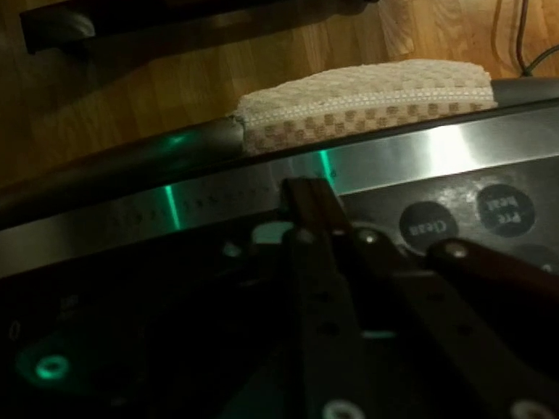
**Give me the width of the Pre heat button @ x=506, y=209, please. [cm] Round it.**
approx. 2 cm

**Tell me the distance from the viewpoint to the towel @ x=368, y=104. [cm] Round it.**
approx. 32 cm

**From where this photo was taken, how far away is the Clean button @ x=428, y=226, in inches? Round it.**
approx. 7 in

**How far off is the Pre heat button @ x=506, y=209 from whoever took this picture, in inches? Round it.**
approx. 7 in

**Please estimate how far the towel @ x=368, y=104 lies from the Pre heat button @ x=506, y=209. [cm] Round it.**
approx. 16 cm

